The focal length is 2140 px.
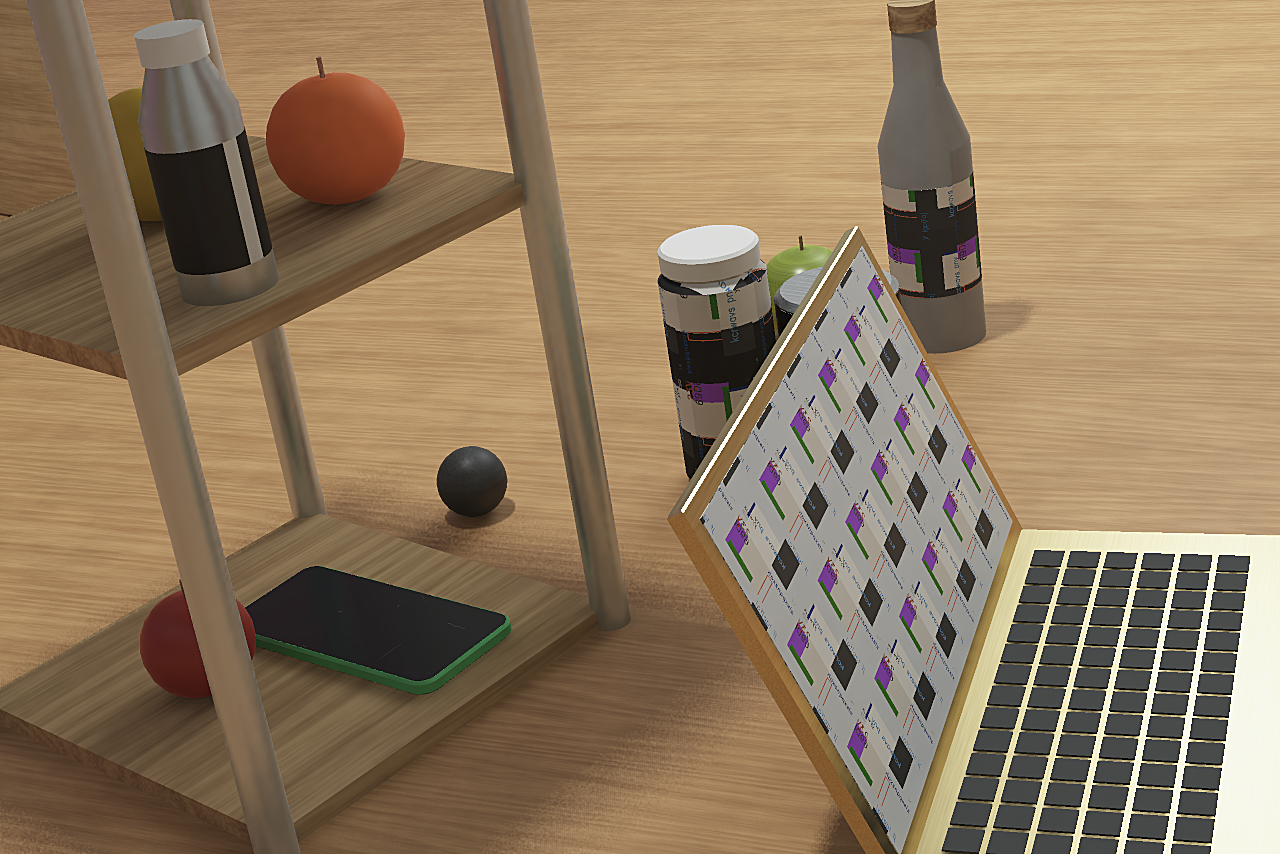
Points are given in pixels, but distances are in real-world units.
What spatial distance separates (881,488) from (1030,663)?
0.12m

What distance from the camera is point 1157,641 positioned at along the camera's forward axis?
3.422 ft

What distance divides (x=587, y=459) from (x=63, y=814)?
1.041ft

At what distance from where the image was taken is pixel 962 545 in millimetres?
1085

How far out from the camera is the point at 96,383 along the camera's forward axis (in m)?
1.59

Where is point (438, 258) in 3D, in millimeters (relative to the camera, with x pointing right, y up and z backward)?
(-163, 136, -1734)

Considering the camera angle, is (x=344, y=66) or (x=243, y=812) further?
(x=344, y=66)

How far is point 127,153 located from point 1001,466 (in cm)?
53.6

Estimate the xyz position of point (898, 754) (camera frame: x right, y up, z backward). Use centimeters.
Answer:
(11.3, -14.4, -93.9)

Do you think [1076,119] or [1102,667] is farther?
[1076,119]

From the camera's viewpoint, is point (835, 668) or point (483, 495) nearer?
point (835, 668)

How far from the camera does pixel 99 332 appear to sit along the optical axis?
0.94m

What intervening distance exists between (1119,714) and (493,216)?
1.244 feet

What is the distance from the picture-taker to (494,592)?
1.19 m

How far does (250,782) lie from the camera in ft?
3.21

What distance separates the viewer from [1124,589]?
109.1cm

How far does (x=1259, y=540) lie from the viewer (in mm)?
1118
